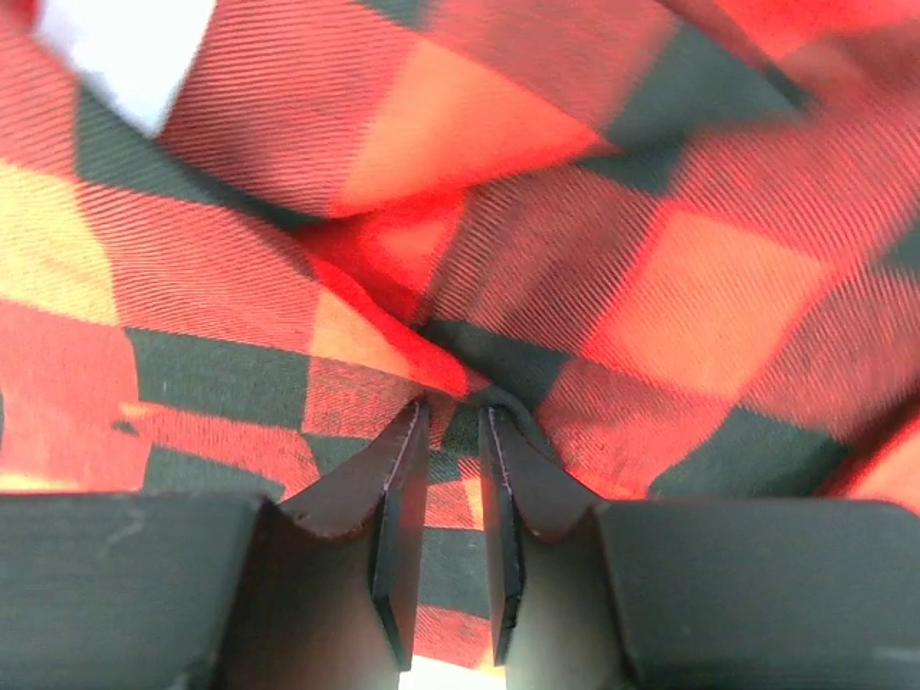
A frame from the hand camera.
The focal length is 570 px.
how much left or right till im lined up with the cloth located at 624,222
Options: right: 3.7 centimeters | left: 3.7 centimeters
right: 3.7 centimeters
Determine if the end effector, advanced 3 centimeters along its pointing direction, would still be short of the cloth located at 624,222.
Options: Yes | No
No
